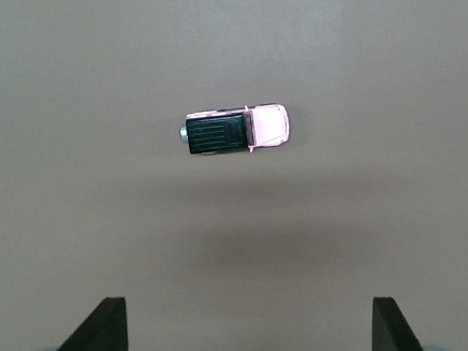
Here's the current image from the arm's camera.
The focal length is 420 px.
Query: Relative to the gripper, is the toy car on the left?
(A) No (B) Yes
Result: B
Query: you need to point at the toy car - up or down in your camera picture?
(A) down (B) up
Result: B
Query: Tell me the along-axis distance from the gripper's tips to the toy car.
(A) 228 millimetres (B) 154 millimetres (C) 504 millimetres (D) 339 millimetres
Result: D
